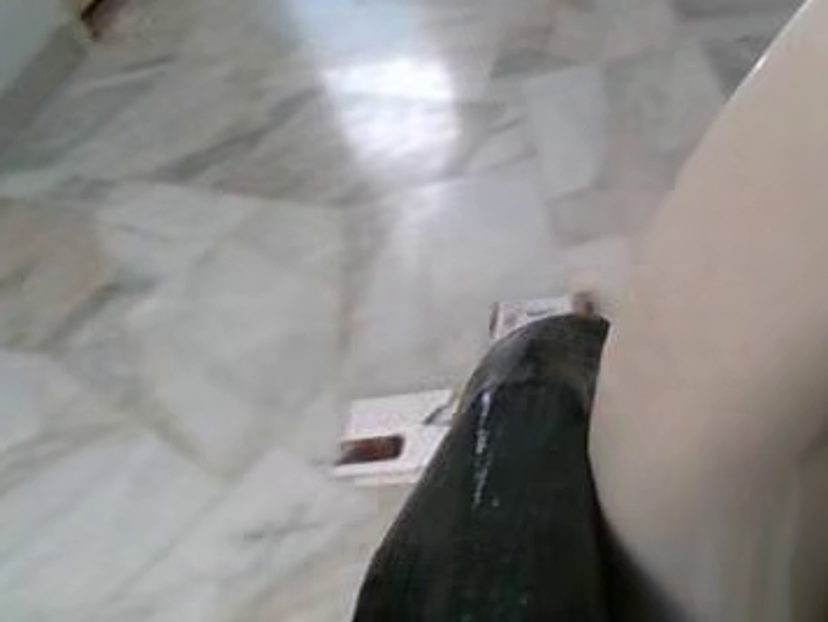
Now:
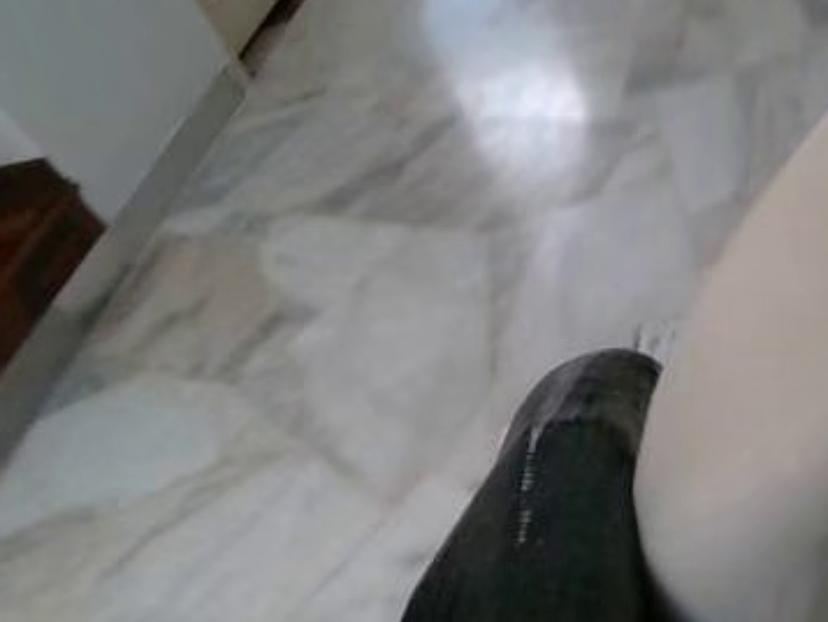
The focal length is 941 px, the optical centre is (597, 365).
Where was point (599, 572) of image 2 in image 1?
on the gripper
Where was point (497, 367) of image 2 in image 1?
[349, 343]
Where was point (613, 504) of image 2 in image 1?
on the gripper
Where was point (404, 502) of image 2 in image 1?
[244, 479]
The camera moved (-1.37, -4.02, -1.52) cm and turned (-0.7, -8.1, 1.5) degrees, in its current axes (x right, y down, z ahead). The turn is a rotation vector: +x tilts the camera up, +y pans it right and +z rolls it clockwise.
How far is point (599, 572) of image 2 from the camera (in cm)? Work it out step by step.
In image 1: it moves with the camera, so can't triangulate
Depth by eye ≈ 6.2 cm
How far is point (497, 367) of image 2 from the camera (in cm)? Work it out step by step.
In image 1: (349, 343)
Lens distortion: small
Corrected for the turn = (349, 343) rotated by (0.7, 8.1, -1.5) degrees = (486, 337)
Shift in y = 337 - 367 = -30 px
Pixels from centre = 337 - 365 = -28 px
Depth = (focal length × move down - pixels from centre × move ahead) / shift = (941 × (-4.02) - (-28) × (-1.52)) / (-30) = (-3782.82 - 42.56) / (-30) = -3825.38 / (-30) = 127.5 cm
